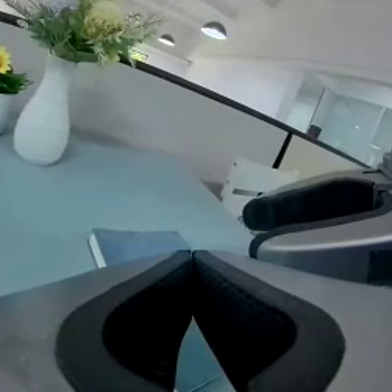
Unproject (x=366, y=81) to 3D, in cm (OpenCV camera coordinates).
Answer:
(261.3, -157.9, 285.1)

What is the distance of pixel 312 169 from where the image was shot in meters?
1.28

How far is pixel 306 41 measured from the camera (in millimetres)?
3398

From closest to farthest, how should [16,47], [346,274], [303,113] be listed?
[346,274], [16,47], [303,113]

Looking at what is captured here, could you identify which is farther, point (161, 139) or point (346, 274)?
point (161, 139)

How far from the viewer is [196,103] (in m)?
0.77

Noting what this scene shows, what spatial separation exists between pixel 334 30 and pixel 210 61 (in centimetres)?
304.8

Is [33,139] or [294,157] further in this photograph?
[294,157]

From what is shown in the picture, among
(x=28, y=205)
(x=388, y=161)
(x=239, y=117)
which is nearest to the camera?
(x=388, y=161)

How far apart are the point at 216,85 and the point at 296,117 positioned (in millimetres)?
2005

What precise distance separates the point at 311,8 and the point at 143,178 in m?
4.84

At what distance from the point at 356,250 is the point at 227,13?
597.7 centimetres

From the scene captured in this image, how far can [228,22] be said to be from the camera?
182.59 inches

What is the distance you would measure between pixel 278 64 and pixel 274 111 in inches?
36.96

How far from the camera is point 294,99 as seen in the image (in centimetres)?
416.9

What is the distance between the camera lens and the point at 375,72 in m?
2.58

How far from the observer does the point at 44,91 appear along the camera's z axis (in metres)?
0.34

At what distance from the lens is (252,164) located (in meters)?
0.80

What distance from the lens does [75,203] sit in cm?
35.0

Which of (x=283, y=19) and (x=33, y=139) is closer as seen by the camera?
(x=33, y=139)

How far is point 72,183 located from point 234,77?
5.22 metres

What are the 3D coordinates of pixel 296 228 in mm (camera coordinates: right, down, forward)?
(52, 19, 123)

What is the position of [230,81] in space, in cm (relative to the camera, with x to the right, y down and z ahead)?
(80.6, -254.7, 488.0)
